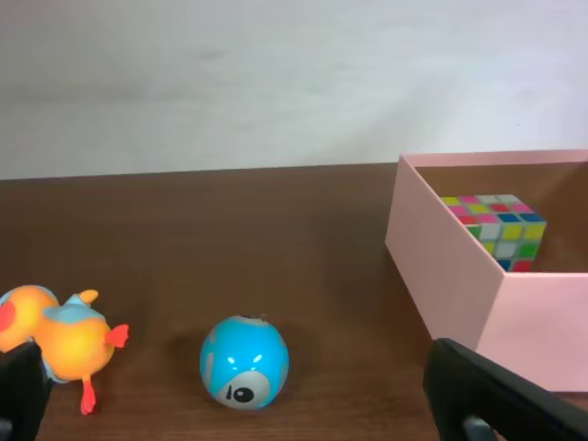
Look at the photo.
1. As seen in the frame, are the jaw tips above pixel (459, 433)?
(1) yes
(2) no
1
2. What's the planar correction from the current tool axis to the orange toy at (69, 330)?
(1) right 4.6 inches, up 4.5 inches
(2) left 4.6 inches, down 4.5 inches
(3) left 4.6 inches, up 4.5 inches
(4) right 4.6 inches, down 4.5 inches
2
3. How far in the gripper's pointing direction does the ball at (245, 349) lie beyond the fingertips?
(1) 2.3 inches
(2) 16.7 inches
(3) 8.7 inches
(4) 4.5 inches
4
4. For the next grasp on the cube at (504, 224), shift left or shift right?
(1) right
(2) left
1
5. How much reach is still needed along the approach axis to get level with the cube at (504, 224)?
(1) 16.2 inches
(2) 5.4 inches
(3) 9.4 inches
3
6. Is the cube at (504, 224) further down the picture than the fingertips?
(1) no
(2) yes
1
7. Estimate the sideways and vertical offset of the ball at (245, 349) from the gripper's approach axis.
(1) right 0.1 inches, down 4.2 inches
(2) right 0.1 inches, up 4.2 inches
1
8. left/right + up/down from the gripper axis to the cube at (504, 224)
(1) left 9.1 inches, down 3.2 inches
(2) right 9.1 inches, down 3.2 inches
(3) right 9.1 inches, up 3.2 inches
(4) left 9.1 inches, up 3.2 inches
2
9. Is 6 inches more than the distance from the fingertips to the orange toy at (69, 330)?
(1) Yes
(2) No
2
